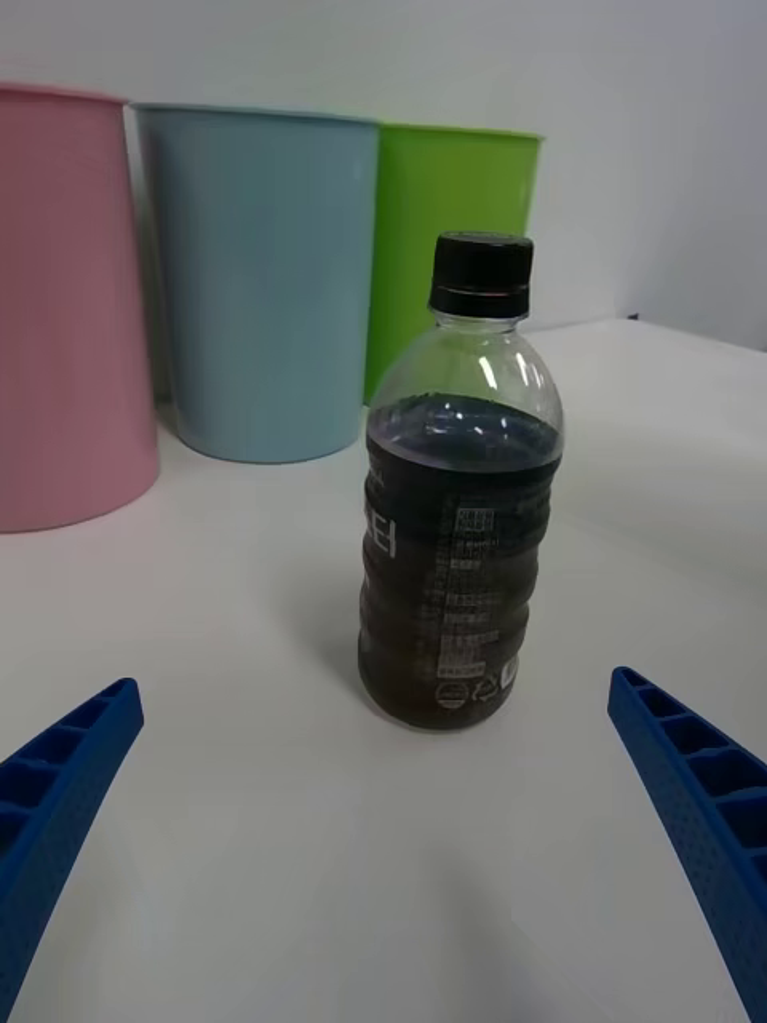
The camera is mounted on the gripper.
The longest measurement of the bottle is around 18.2 cm.
The span of the bottle from edge to edge is 6.3 cm.
Seen from the camera, the bottle lies at a depth of 19.6 cm.
